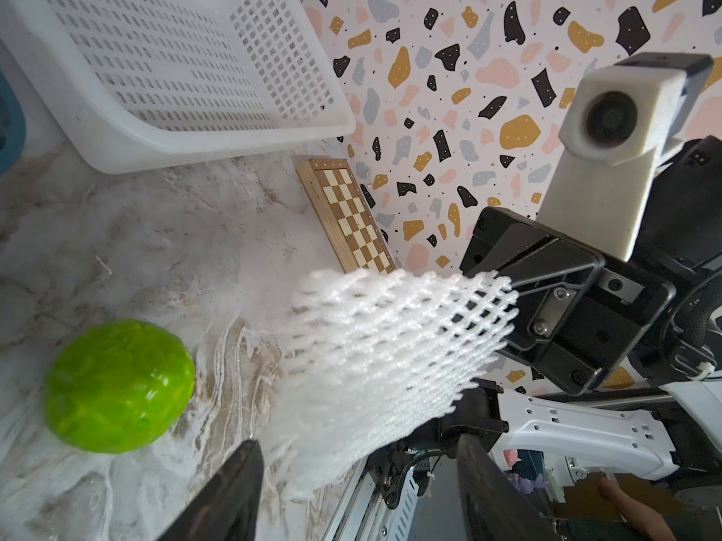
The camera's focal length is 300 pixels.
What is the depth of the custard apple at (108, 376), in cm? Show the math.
Physical size ~ 7.2 cm
Edges: (76, 339), (159, 437)
Size in pixels = sqrt((159 - 76)**2 + (437 - 339)**2) = 128 px
Depth = focal length * physical size / size in pixels = 300 * 7.2 / 128 = 16.9 cm
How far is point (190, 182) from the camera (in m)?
0.31
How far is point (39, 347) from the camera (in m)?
0.19
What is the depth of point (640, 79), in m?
0.12
